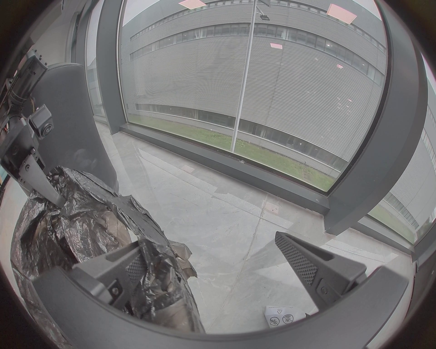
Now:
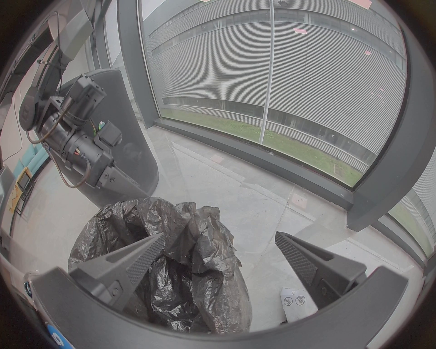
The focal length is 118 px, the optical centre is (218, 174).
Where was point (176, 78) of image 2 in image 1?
[148, 82]
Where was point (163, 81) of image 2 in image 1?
[134, 85]
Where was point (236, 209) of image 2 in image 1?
[205, 224]
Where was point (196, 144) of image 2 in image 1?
[164, 153]
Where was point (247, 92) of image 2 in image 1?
[218, 99]
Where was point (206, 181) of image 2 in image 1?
[172, 194]
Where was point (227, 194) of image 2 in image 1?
[194, 208]
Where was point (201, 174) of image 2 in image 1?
[166, 186]
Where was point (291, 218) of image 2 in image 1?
[267, 230]
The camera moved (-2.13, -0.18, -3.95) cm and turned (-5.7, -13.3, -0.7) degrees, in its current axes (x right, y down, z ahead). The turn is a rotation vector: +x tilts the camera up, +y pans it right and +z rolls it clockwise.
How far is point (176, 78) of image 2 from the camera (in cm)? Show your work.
In image 1: (148, 82)
Lens distortion: too large to triangulate
Depth ≈ 58.4 cm
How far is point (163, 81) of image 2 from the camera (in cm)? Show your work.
In image 1: (134, 85)
Lens distortion: too large to triangulate
Depth ≈ 65.8 cm
